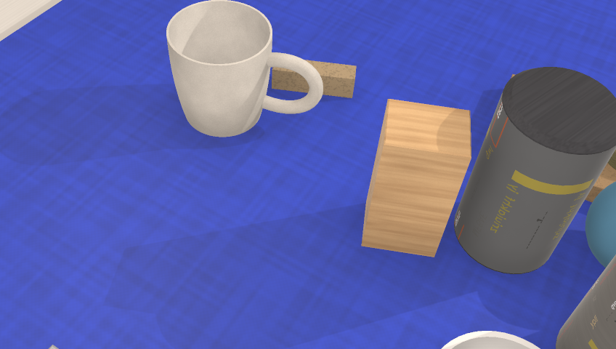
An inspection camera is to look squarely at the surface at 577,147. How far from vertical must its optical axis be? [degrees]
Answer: about 45°
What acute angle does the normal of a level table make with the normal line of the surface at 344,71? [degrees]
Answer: about 0°
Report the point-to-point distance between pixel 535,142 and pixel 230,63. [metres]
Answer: about 0.197m
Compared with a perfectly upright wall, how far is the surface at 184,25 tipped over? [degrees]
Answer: about 1°
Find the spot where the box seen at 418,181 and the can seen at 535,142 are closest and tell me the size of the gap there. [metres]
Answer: about 0.012m
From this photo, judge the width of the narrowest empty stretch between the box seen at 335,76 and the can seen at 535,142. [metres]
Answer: about 0.125m
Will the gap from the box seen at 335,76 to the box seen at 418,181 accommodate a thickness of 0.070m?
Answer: yes
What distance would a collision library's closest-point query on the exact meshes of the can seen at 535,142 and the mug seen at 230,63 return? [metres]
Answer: about 0.117m
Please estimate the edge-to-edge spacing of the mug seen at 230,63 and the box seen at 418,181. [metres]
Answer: about 0.070m
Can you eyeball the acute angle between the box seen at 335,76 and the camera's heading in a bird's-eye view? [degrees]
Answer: about 88°
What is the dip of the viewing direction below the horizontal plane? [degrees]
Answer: about 49°
